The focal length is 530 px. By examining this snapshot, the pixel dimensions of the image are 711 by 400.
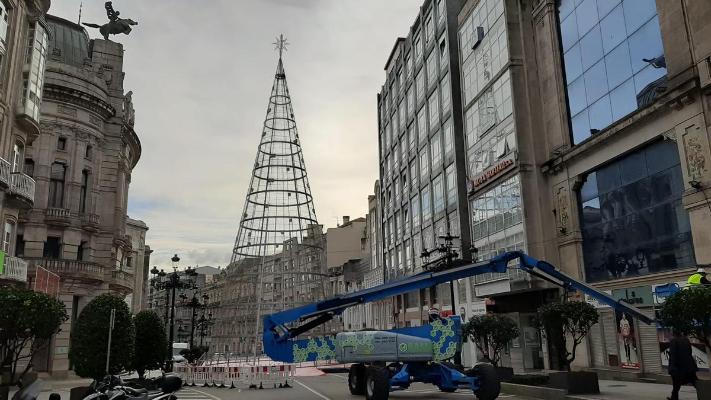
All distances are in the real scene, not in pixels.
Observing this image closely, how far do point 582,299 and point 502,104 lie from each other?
1262 cm

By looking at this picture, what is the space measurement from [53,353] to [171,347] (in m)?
7.88

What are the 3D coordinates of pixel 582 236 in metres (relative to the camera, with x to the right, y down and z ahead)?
(11.30, 1.83, 26.62)

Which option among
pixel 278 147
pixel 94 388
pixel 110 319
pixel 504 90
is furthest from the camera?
pixel 278 147

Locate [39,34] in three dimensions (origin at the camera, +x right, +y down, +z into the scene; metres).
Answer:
(-15.88, -8.30, 26.83)

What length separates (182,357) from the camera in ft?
182

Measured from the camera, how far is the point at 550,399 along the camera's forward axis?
16.0 m

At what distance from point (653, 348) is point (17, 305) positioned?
919 inches

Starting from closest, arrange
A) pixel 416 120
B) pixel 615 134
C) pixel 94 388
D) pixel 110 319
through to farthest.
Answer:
pixel 94 388 < pixel 110 319 < pixel 615 134 < pixel 416 120

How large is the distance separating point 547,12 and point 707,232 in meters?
16.1

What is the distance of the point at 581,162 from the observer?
26406 mm

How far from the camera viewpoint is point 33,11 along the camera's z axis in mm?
26625

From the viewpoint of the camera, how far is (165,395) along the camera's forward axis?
8.59m

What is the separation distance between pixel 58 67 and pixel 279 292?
20.4 m

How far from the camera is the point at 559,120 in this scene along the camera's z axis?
93.4 feet

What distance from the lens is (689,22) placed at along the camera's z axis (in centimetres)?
1998

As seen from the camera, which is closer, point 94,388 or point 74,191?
point 94,388

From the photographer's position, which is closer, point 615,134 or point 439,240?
point 615,134

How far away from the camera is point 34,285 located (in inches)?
1037

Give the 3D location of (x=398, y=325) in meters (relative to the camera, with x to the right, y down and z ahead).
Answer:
(4.29, 12.49, 53.34)

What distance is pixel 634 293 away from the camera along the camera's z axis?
896 inches

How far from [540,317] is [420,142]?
102ft

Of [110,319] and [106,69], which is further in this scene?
[106,69]
